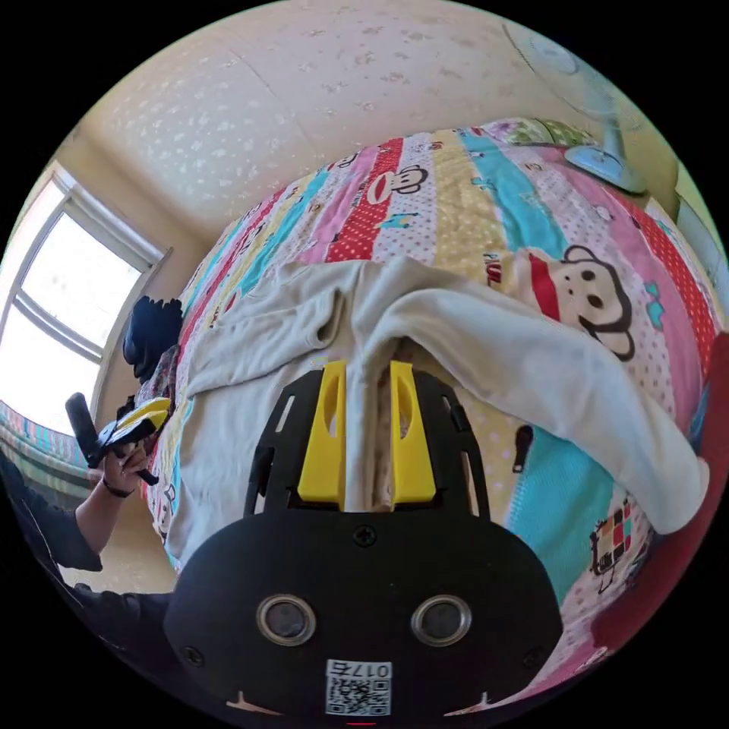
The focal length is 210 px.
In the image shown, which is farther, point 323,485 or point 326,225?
point 326,225

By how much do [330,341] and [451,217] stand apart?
294 mm

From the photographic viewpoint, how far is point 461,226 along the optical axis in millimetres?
270

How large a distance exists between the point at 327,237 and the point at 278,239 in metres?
0.241

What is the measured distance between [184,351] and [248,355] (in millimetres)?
451

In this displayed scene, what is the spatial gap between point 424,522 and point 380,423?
0.546ft

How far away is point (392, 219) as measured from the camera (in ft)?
1.125

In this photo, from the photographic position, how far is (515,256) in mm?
213

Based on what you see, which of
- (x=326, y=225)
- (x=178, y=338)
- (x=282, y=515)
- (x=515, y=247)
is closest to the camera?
(x=282, y=515)

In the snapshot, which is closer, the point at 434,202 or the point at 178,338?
the point at 434,202

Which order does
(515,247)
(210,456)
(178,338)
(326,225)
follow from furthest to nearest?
(178,338)
(326,225)
(210,456)
(515,247)

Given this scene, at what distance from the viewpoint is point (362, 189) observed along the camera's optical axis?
1.526ft

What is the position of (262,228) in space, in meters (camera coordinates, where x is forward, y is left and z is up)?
(0.671, 0.412, 0.575)

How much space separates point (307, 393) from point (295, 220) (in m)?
0.698

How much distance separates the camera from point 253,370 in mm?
316

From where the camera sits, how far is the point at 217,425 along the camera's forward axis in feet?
1.092

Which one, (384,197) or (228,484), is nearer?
(228,484)

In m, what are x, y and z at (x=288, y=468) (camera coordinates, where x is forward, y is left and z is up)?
(0.065, 0.027, -0.033)

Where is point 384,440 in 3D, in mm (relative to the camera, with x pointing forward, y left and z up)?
(206, -19, -67)

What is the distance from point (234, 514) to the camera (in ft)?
0.808

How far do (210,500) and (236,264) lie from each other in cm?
72.8

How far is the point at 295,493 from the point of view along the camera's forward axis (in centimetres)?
6.0

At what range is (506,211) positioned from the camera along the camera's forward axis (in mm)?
250
